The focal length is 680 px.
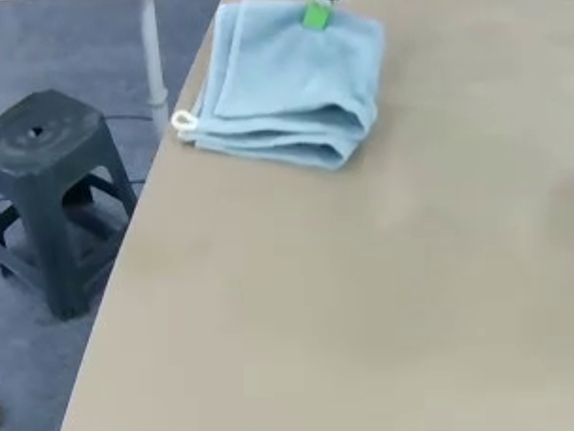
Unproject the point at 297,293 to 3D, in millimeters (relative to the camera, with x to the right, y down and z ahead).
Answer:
(8, 63, 549)

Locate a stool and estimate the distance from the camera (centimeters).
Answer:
(46,191), 139.6 centimeters

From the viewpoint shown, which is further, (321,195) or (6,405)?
(6,405)

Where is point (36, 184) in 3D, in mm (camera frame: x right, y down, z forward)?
(-523, -73, 1371)

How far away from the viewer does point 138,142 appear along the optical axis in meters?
2.111

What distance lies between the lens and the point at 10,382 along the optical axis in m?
1.496

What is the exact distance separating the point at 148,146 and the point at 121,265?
62.06 inches

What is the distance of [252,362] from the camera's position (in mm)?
502

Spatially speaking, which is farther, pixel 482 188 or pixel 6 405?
pixel 6 405

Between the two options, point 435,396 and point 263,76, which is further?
point 263,76

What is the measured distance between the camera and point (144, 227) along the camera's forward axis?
60.5 centimetres

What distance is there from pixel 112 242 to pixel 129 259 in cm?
113.6

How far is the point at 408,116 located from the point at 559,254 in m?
0.229

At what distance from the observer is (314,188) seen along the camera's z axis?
63.7 cm

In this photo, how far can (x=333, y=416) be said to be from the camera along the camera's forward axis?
1.535 feet

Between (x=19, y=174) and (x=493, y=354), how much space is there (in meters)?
1.124

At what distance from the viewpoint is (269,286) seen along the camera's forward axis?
554mm

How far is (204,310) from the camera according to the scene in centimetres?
53.8
